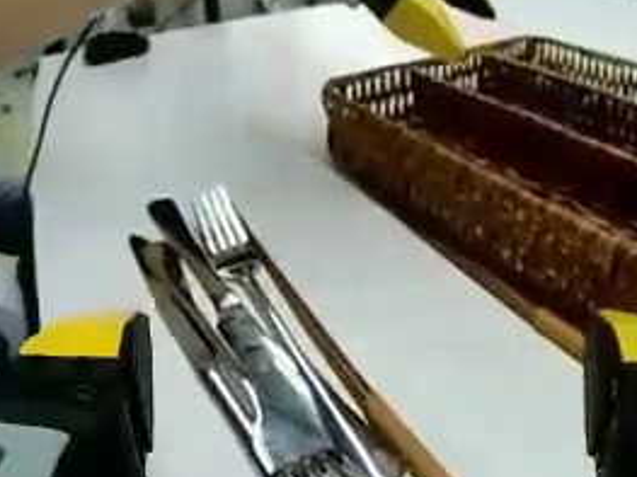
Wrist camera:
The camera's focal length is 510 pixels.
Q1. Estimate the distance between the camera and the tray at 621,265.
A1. about 184 mm

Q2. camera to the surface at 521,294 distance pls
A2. about 235 mm

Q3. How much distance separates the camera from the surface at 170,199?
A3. about 330 mm

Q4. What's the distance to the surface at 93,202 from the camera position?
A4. about 337 mm

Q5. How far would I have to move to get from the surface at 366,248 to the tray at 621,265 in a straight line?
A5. about 139 mm

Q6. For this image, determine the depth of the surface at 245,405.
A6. about 201 mm

